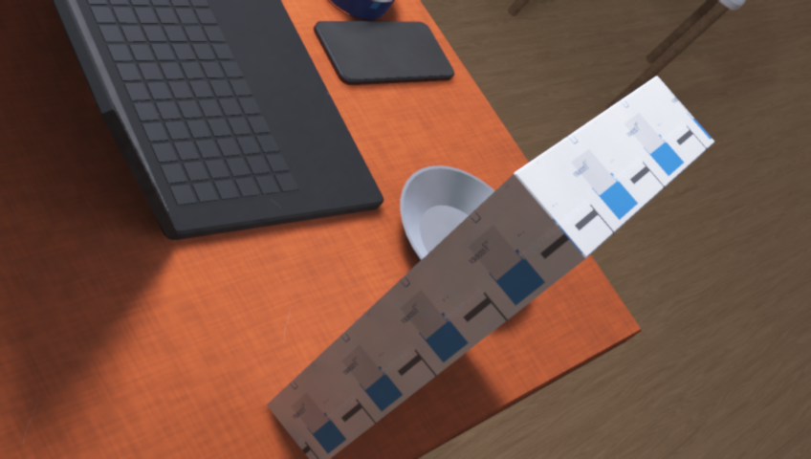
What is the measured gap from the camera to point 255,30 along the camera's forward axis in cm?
90.5

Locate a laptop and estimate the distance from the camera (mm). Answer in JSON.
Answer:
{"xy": [218, 113], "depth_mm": 825}

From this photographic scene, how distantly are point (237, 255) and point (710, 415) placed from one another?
1.81 m

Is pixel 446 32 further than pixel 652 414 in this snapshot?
Yes

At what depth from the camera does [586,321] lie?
3.137 ft

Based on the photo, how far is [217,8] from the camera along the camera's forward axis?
0.89 m

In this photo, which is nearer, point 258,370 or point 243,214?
point 258,370

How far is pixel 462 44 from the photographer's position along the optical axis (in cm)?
260.6

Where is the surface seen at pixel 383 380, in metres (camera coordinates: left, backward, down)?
(0.013, -0.638, 0.093)

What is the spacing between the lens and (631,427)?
217.3cm

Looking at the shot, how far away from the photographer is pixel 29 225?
2.269 ft

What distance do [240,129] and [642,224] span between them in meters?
1.93

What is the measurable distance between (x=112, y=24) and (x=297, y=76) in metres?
0.17

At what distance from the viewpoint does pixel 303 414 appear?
0.70 metres

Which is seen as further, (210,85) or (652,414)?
(652,414)

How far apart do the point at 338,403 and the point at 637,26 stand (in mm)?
2733

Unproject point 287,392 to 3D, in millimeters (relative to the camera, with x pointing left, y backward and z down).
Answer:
(80, -697, 110)

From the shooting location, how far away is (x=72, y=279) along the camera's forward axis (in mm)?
687

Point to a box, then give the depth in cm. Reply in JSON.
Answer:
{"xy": [493, 266], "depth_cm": 55.5}
